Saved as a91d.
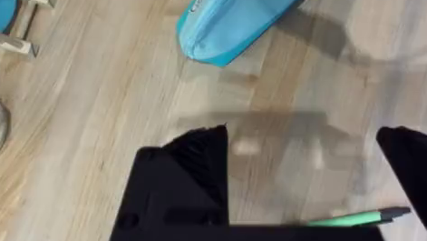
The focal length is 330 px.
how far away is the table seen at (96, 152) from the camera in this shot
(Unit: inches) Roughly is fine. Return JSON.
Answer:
{"value_in": 16}
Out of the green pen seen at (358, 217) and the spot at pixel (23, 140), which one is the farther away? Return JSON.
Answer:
{"value": "spot at pixel (23, 140)"}
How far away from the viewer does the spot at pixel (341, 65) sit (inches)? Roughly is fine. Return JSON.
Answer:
{"value_in": 15}
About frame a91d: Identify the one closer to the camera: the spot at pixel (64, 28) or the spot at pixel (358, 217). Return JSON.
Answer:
{"value": "spot at pixel (358, 217)"}
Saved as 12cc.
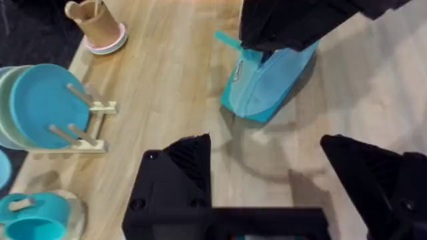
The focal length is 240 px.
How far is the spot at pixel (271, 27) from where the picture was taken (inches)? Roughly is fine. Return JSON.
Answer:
{"value_in": 7}
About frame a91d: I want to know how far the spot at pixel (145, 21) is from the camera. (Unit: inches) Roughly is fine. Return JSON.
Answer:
{"value_in": 16}
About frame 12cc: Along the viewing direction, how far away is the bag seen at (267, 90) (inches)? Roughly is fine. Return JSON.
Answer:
{"value_in": 13}
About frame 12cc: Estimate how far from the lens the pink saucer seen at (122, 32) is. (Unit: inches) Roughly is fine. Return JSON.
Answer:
{"value_in": 18}
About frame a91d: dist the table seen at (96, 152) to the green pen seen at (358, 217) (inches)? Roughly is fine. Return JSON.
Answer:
{"value_in": 12}
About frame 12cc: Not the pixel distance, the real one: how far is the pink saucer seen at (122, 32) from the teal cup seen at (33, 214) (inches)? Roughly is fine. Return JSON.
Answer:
{"value_in": 13}
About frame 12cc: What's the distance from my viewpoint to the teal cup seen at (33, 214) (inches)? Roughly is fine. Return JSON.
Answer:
{"value_in": 9}
